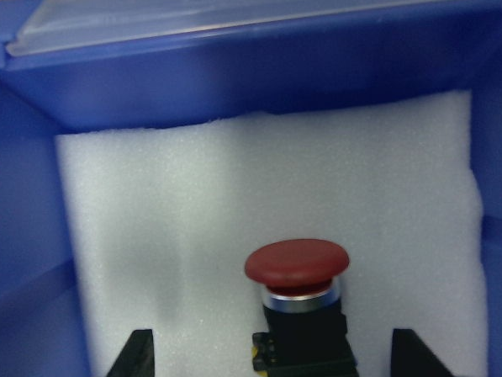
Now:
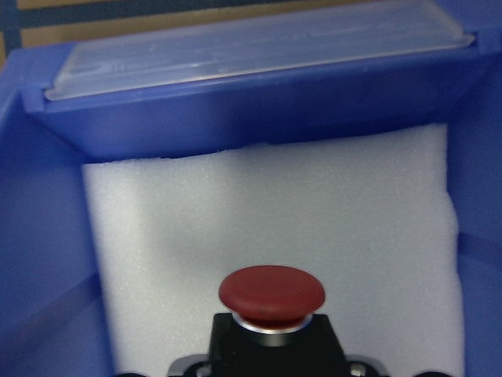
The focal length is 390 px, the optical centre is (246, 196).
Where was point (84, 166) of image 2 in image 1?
[58, 137]
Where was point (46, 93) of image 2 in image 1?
[8, 47]
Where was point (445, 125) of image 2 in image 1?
[468, 92]
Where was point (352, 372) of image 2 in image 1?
on the gripper
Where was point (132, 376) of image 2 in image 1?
on the gripper
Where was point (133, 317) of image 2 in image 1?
[112, 309]
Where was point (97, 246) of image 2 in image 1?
[72, 228]
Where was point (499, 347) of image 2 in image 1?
out of view
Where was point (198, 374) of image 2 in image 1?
on the gripper
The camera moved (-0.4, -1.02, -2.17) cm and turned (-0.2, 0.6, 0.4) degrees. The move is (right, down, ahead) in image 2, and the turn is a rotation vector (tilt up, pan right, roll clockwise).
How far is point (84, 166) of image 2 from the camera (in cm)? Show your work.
In image 1: (58, 137)
Lens distortion: small
Corrected for the turn = (58, 137) rotated by (0.2, -0.6, -0.4) degrees = (52, 137)
Shift in x = 52 − 84 = -32 px
Pixels from centre = 52 − 246 = -194 px
Depth = (focal length × move right − pixels from centre × move ahead) / shift = (390 × (-0.4) − (-194) × (-2.17)) / (-32) = (-156 − 420.98) / (-32) = -576.98 / (-32) = 18.0 cm
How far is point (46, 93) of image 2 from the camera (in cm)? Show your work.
In image 1: (8, 47)
Lens distortion: small
Corrected for the turn = (8, 47) rotated by (0.2, -0.6, -0.4) degrees = (1, 46)
Shift in y = 46 − 93 = -47 px
Pixels from centre = 46 − 196 = -150 px
Depth = (focal length × move down − pixels from centre × move ahead) / shift = (390 × (-1.02) − (-150) × (-2.17)) / (-47) = (-397.8 − 325.5) / (-47) = -723.3 / (-47) = 15.4 cm
